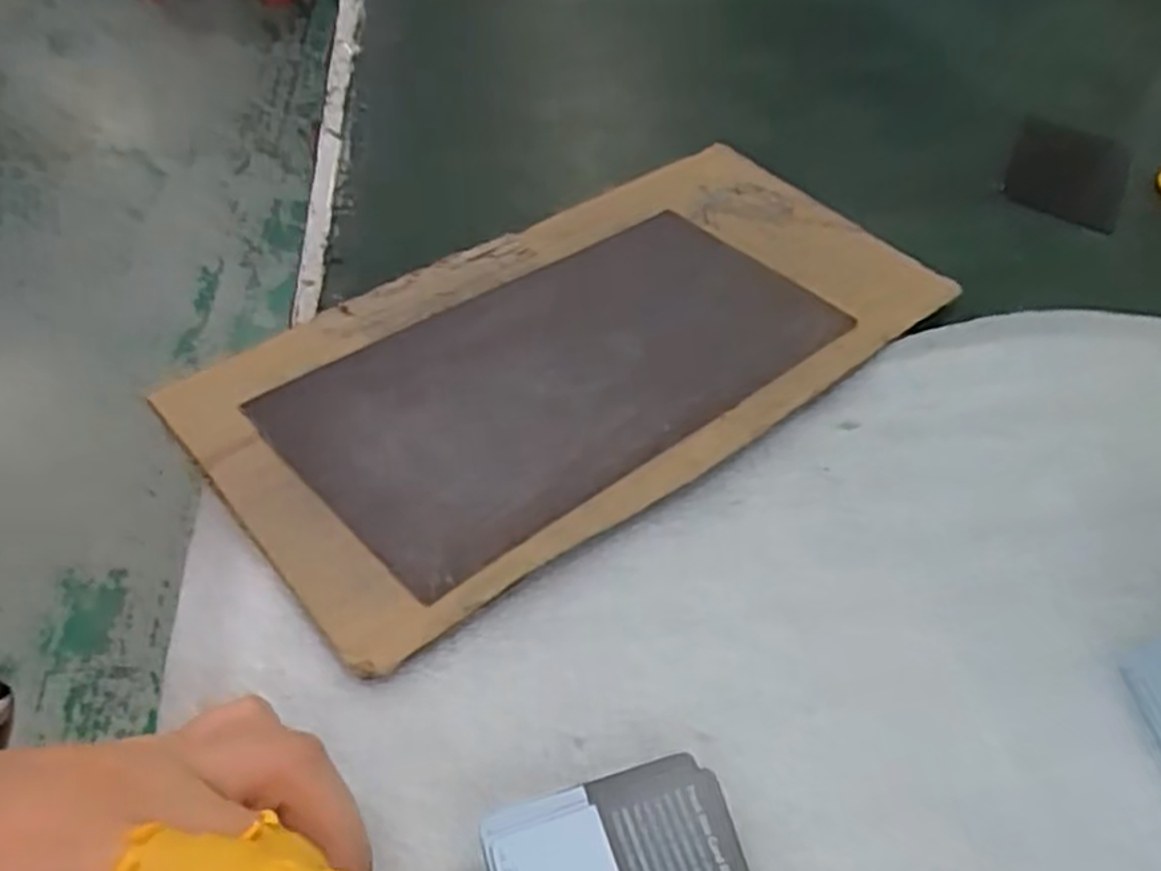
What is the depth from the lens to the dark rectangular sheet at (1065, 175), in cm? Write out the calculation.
Opposite edges: (1010, 155), (1125, 191)
True size parallel to the image plane ≈ 6.0 cm
Size in the image = √((1125 - 1010)² + (191 - 155)²) = 121 px
Focal length ≈ 870 px
Depth = focal length × true size / size in the image = 870 × 6.0 / 121 = 43.1 cm
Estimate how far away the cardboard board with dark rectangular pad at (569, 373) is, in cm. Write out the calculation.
Opposite edges: (258, 547), (810, 194)
True size parallel to the image plane ≈ 23.9 cm
Size in the image = √((810 - 258)² + (547 - 194)²) = 655 px
Depth = focal length × true size / size in the image = 870 × 23.9 / 655 = 31.7 cm
